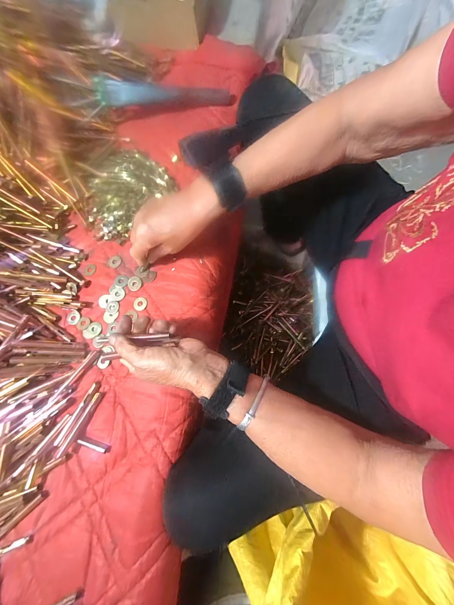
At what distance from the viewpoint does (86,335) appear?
1.273 ft

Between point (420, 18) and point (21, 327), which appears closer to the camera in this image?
point (21, 327)

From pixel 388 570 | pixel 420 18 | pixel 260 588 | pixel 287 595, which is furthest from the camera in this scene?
pixel 420 18

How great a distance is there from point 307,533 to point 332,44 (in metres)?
1.57

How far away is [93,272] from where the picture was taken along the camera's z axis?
42.2cm

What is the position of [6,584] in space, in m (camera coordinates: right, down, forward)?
(-0.277, 0.355, 0.299)

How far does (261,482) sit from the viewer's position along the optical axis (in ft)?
0.99

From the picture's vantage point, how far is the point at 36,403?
352 mm

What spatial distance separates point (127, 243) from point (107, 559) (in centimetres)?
43.6

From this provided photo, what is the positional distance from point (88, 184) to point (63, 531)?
1.774 feet

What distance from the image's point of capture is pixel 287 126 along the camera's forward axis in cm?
30.2

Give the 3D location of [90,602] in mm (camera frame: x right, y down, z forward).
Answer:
(-162, 357, 282)

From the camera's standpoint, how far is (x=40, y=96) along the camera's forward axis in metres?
0.47

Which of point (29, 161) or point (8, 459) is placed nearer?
point (8, 459)

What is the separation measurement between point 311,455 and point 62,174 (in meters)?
0.59

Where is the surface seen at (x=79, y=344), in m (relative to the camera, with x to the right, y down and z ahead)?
(-0.226, 0.066, 0.381)

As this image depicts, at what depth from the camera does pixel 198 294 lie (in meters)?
0.38

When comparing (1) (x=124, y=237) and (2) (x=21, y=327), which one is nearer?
(2) (x=21, y=327)

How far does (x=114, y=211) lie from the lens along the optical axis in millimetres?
433

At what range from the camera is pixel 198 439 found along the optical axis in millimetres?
341

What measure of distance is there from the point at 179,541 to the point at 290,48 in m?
1.54

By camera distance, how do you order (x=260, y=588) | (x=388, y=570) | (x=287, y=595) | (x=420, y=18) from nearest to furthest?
1. (x=287, y=595)
2. (x=260, y=588)
3. (x=388, y=570)
4. (x=420, y=18)

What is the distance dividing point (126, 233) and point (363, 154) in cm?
36.4
